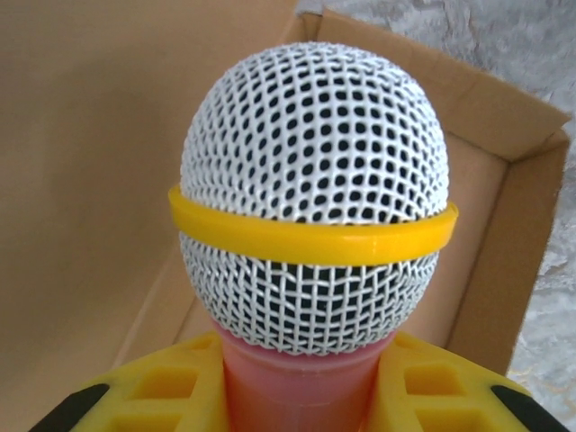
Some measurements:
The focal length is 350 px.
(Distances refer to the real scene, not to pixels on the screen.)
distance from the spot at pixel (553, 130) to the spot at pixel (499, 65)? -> 86 millimeters
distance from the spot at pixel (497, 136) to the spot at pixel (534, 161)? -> 28 millimeters
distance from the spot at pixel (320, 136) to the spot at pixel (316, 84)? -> 8 millimeters
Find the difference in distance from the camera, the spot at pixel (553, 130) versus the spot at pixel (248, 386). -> 143 millimeters
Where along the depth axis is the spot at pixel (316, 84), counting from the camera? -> 46 millimeters
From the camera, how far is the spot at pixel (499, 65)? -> 264 millimeters
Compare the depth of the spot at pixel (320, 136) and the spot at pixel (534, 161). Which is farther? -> the spot at pixel (534, 161)
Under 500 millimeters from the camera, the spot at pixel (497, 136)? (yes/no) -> yes
